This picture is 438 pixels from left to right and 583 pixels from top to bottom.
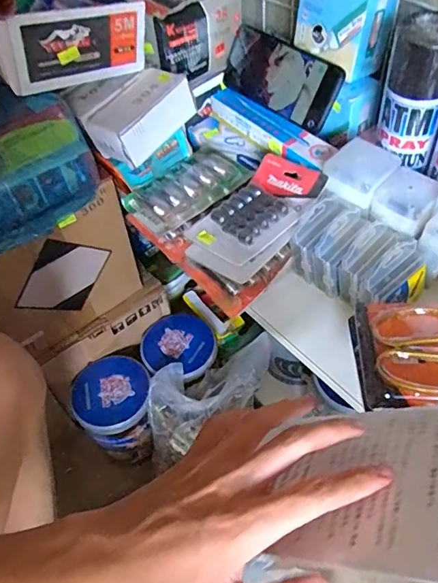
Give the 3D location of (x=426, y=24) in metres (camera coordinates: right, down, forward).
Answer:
(0.187, -0.241, 0.418)

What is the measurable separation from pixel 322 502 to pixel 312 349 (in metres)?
0.238

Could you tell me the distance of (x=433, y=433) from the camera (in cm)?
27.9

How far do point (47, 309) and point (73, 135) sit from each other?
227 millimetres

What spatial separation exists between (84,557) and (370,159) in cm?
43.1

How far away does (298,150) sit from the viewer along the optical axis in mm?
529

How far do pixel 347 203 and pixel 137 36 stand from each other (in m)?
0.294

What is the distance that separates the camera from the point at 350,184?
0.482 m

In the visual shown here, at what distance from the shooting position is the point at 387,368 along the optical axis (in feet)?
1.252

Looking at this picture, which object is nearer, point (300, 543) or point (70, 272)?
point (300, 543)

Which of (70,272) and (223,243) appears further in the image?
(70,272)

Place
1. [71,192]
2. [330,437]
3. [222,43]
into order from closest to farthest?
[330,437] < [71,192] < [222,43]

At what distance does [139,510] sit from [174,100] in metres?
0.428

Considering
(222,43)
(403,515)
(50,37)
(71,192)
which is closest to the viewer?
(403,515)

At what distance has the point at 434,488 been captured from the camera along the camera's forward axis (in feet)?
0.817

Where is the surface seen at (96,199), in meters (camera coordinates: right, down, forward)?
(-0.144, -0.108, 0.556)

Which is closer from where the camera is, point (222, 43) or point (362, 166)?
point (362, 166)

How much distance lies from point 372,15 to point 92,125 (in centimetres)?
32.1

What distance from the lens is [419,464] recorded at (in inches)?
10.46

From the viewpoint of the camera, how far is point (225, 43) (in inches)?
23.62

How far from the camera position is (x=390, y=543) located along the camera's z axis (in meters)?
0.241

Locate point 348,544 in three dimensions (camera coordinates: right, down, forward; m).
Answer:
(0.071, 0.138, 0.253)

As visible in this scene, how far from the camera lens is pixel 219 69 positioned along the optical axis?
0.615m
